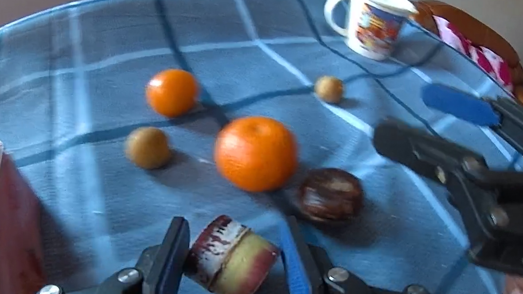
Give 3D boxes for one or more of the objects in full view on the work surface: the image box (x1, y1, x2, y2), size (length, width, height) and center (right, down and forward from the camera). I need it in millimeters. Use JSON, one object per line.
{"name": "brown chestnut", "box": [299, 168, 363, 221], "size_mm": [35, 30, 22], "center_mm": [38, 30, 150]}
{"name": "round brown longan", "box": [125, 127, 172, 170], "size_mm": [28, 18, 20], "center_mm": [-70, 2, 156]}

